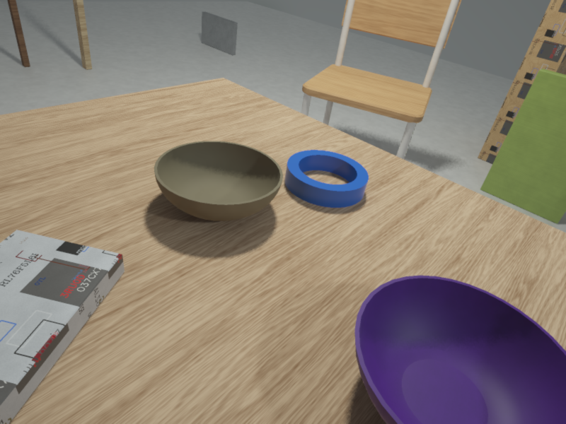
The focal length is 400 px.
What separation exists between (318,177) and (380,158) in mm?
133

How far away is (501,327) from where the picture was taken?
0.310m

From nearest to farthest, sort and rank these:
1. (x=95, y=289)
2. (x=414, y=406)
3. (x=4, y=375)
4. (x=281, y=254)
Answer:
(x=4, y=375)
(x=414, y=406)
(x=95, y=289)
(x=281, y=254)

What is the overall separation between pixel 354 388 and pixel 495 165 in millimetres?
1869

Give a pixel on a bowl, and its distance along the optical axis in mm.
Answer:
(218,179), 483 mm

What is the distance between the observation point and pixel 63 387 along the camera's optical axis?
0.258 metres

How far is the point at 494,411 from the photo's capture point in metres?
0.282

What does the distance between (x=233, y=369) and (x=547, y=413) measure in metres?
0.214

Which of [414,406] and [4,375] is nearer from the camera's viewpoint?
[4,375]

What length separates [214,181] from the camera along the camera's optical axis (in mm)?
480

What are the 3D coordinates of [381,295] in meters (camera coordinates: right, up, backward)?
(0.076, -0.064, -0.305)

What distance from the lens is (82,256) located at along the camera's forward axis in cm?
32.6

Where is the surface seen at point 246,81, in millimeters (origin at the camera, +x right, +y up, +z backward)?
(-260, 931, -2832)

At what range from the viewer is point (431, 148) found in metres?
2.299

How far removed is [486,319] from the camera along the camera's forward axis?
0.316 meters

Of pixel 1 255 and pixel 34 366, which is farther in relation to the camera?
pixel 1 255

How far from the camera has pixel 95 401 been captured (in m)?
0.254

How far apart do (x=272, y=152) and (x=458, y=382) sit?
0.382 m
